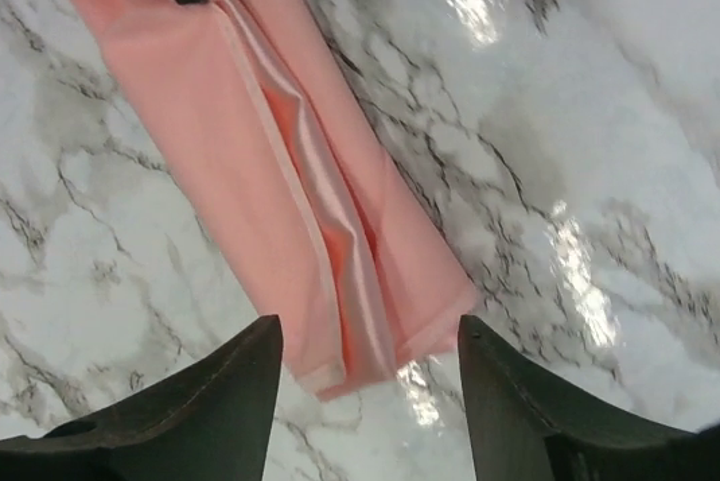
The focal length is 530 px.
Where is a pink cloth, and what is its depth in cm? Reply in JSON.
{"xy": [238, 90], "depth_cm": 21.7}
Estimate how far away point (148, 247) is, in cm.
25.9
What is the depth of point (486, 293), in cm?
23.5
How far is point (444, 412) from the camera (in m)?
0.256
